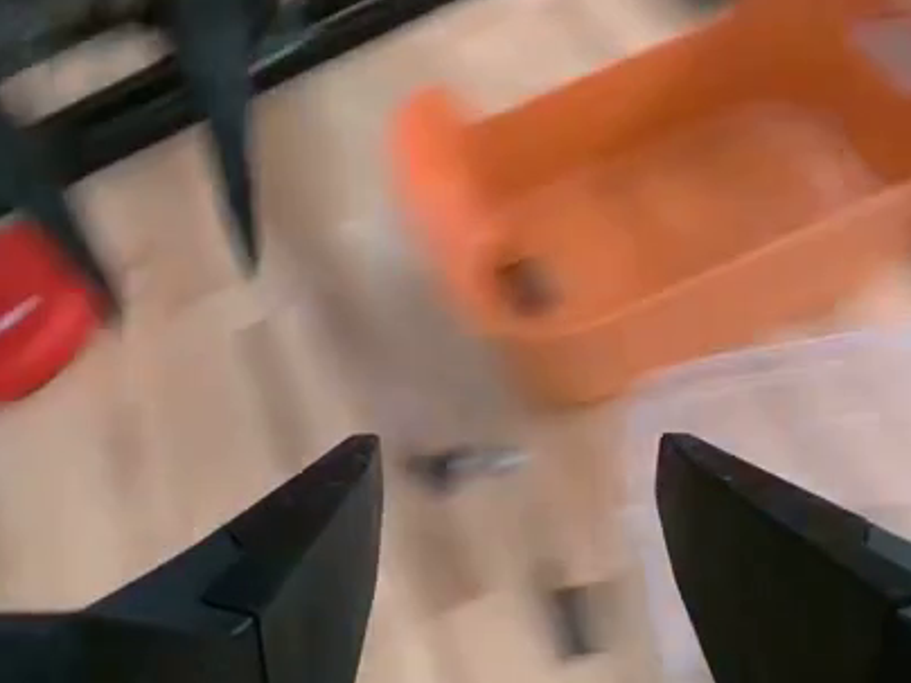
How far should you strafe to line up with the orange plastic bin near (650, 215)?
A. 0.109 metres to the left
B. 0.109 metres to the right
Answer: B
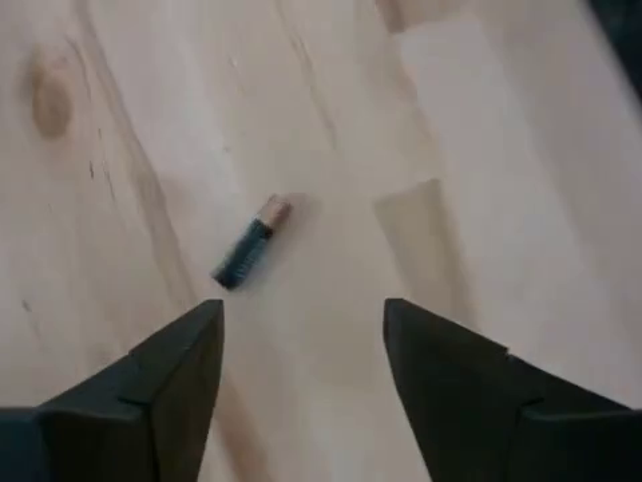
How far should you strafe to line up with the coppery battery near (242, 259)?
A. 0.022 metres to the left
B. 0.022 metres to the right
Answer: A
